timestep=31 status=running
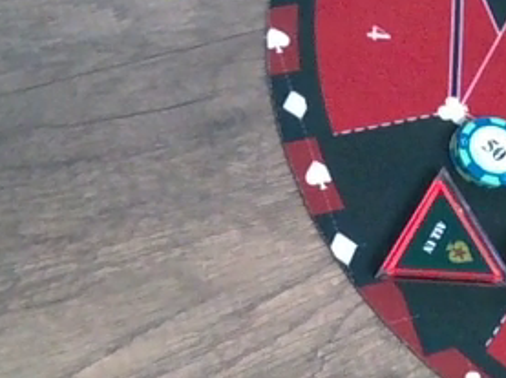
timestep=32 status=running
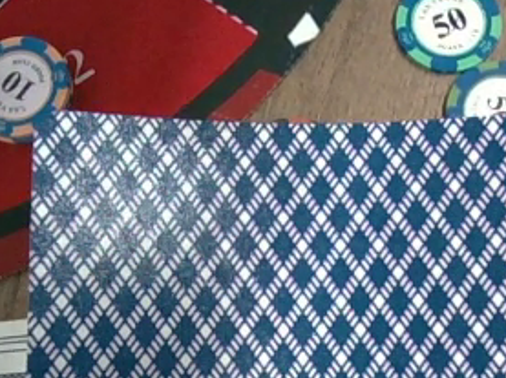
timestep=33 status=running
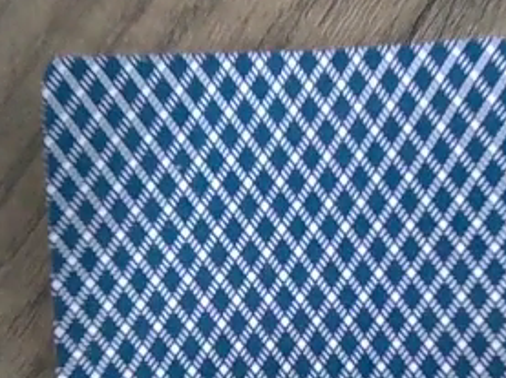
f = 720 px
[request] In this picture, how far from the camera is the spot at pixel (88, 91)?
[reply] 0.105 m
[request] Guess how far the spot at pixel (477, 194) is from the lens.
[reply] 0.099 m
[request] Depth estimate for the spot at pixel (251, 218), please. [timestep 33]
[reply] 0.102 m
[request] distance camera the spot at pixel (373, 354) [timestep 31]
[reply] 0.338 m
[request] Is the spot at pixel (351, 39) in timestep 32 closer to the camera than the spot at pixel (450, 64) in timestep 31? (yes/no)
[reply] yes
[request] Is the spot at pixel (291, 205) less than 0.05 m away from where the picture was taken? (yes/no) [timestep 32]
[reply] no
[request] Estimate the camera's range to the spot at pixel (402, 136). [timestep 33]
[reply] 0.100 m
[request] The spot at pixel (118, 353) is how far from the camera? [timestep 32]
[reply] 0.073 m
